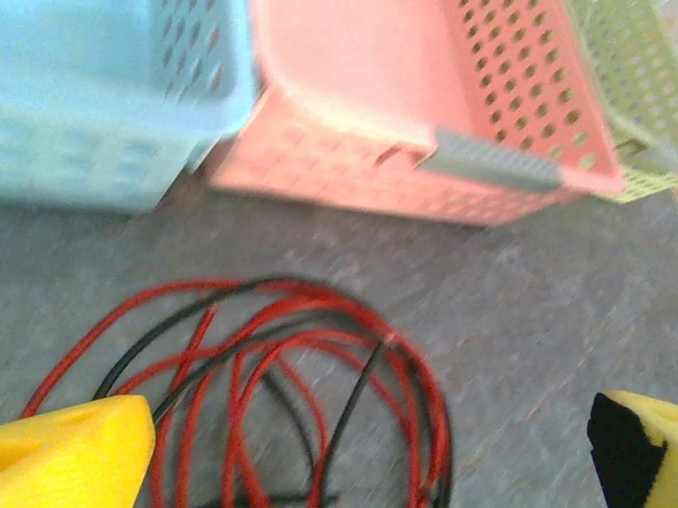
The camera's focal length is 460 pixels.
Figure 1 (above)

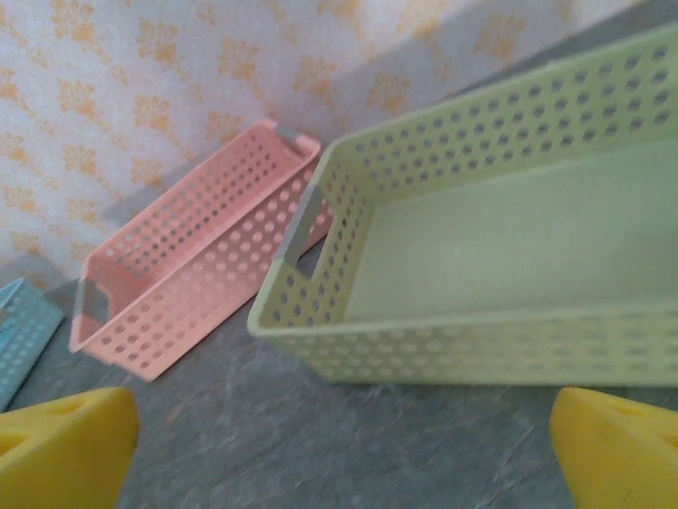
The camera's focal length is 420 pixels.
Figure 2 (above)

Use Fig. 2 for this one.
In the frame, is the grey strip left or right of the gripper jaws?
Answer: Left.
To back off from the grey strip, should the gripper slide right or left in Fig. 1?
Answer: Left.
